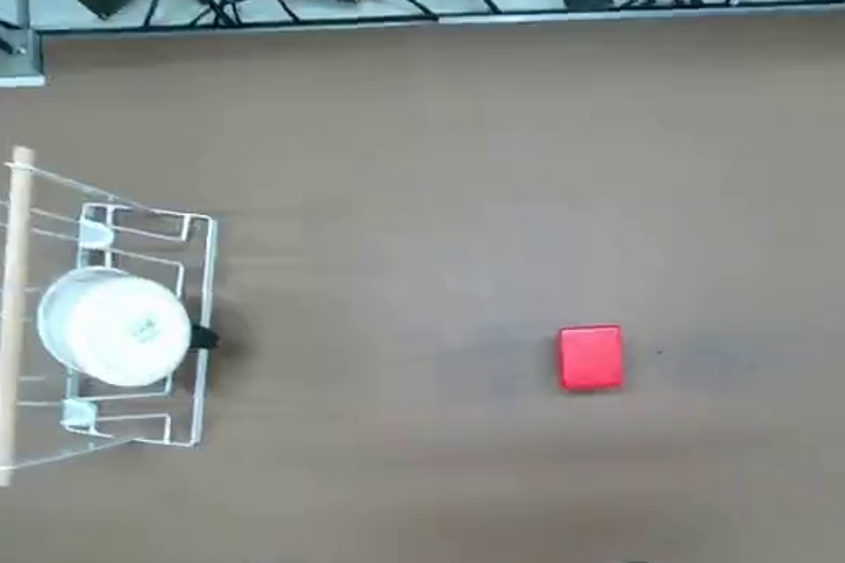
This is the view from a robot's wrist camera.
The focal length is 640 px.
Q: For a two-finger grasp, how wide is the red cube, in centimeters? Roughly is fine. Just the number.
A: 5
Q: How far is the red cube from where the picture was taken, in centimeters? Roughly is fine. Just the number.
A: 51
